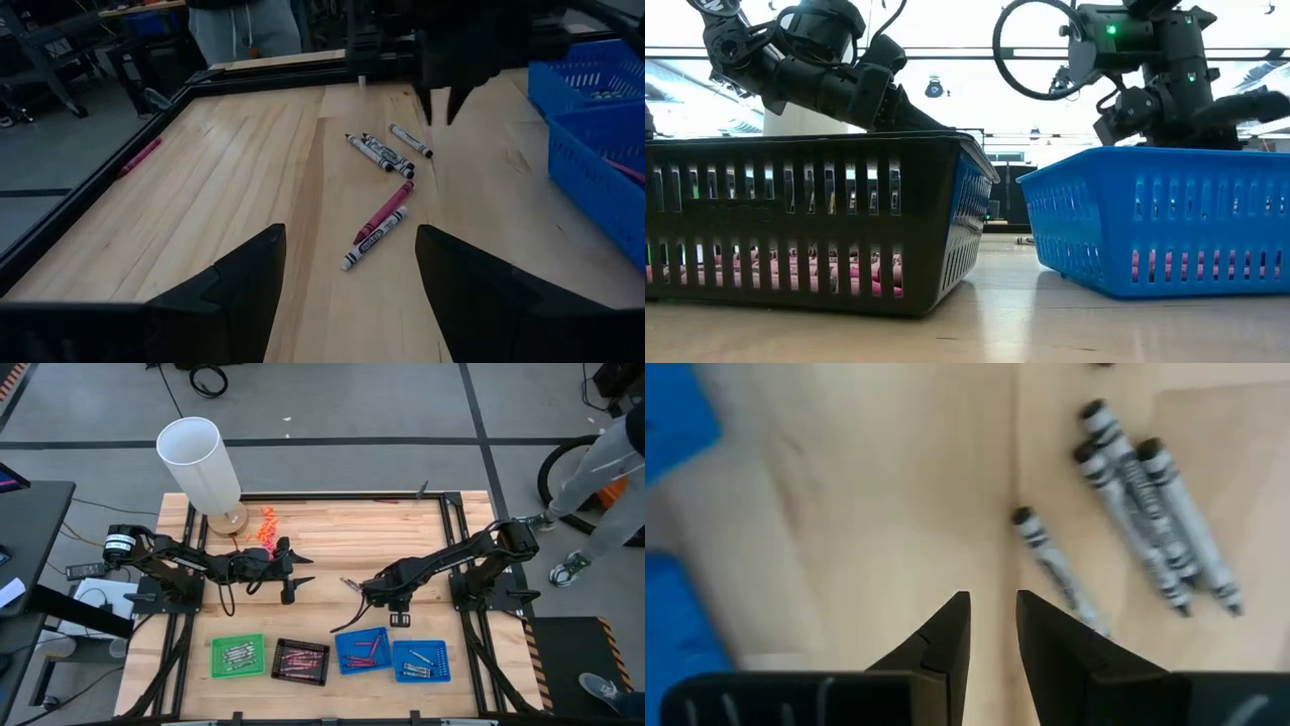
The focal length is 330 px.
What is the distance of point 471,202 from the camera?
294 millimetres

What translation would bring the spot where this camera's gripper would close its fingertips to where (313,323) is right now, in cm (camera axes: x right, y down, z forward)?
(-1.8, 7.8, 11.6)

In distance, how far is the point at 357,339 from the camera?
213mm

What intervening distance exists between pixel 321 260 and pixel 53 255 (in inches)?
10.52

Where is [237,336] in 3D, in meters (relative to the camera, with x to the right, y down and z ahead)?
(-0.017, 0.029, 0.063)

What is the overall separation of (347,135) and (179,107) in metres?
0.321

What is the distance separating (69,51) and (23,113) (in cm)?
79.9

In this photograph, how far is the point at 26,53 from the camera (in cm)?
259.3

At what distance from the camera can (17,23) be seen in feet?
8.452

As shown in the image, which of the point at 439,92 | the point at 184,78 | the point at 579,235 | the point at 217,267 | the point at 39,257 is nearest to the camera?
the point at 217,267

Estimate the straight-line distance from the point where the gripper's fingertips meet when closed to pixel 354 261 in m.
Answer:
0.156

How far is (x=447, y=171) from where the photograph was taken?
335 mm

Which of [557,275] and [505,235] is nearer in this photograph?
[557,275]

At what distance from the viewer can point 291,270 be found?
0.265 meters

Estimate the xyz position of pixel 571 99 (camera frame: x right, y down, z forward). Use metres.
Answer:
(0.241, -0.083, 0.315)

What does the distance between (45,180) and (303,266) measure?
2.491 metres

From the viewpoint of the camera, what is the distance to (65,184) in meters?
1.987

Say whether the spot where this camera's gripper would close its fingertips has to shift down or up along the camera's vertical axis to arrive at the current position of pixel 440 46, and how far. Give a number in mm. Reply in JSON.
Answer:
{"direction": "up", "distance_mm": 115}

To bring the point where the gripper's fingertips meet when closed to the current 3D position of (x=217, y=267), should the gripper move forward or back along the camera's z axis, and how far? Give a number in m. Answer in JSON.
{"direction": "back", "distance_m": 0.037}

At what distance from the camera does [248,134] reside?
1.508ft

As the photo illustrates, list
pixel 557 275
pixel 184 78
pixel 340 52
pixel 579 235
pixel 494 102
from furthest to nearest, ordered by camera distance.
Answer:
pixel 184 78
pixel 340 52
pixel 494 102
pixel 579 235
pixel 557 275

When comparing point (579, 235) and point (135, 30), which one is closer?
point (579, 235)

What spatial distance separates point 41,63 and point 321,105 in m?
3.305

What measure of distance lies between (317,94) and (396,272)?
361mm

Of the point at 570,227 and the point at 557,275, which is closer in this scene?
the point at 557,275

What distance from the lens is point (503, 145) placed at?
1.168 feet

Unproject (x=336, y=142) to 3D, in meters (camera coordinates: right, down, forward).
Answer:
(0.014, -0.052, 0.409)
